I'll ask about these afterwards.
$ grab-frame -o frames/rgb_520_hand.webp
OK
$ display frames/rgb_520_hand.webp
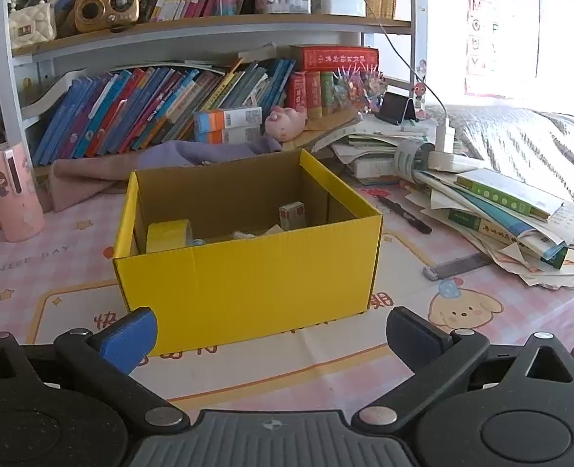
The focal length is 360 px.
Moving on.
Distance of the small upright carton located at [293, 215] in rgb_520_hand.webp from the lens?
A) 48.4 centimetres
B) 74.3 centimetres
A

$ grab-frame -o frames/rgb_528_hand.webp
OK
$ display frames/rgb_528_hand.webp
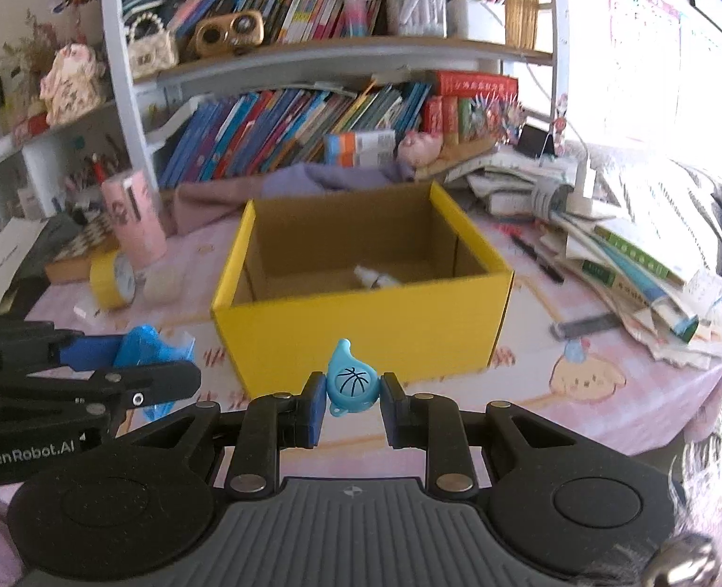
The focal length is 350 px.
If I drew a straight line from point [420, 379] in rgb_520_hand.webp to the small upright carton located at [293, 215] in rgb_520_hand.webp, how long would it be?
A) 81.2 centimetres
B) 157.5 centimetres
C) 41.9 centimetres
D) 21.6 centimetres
C

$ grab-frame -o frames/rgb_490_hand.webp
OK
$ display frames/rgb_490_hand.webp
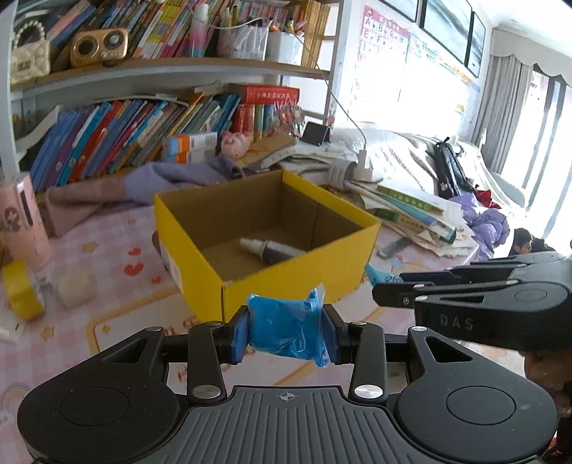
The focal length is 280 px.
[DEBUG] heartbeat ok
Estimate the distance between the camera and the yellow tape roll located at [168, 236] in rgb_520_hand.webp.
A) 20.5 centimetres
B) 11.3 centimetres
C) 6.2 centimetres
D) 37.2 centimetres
D

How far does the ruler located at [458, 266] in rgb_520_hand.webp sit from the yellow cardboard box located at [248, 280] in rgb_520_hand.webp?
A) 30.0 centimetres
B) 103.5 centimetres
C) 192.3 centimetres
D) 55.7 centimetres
A

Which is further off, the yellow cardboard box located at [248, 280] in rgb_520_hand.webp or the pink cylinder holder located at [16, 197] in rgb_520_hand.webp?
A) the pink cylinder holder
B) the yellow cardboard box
A

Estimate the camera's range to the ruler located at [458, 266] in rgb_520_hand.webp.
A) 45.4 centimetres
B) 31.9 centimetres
A

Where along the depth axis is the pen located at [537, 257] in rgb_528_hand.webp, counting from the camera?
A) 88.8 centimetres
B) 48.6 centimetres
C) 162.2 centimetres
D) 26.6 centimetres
B

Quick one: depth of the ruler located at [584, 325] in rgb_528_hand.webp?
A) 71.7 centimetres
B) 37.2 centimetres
B

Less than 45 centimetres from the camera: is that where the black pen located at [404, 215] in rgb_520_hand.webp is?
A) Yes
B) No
B

